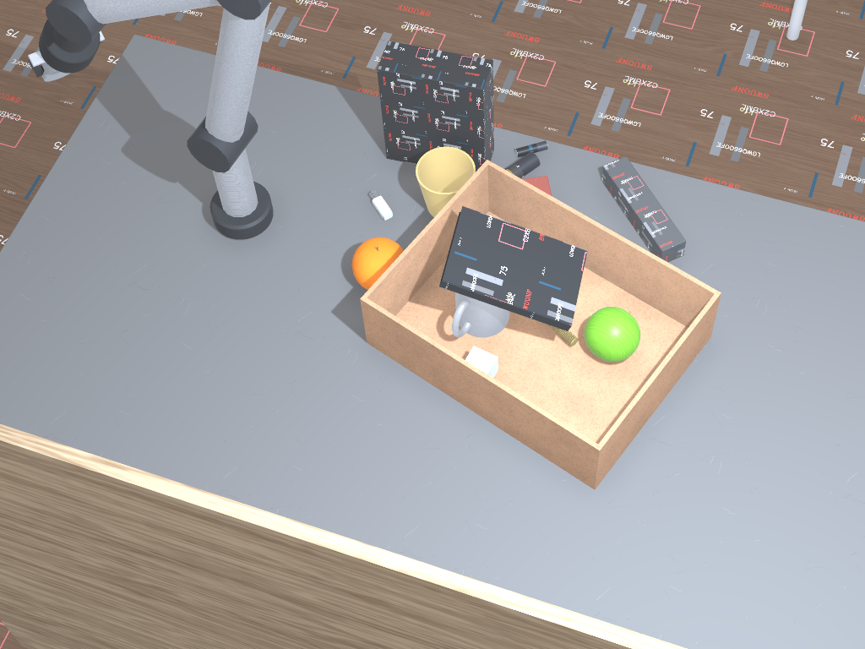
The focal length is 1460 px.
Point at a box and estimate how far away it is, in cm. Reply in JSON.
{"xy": [643, 209], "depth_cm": 219.3}
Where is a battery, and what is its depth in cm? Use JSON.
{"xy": [531, 149], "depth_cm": 229.6}
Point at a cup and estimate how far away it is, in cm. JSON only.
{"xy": [443, 176], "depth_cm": 225.4}
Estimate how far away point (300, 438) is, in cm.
206.1
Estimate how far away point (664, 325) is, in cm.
212.9
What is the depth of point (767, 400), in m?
2.061
